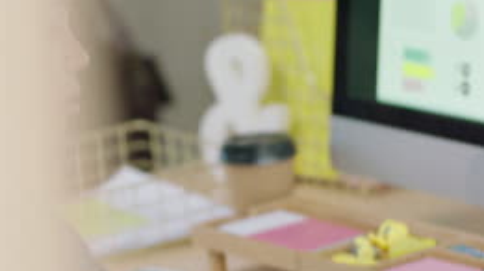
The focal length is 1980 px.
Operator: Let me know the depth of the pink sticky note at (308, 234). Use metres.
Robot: 2.223 metres
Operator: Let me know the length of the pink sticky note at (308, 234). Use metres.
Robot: 0.123 metres
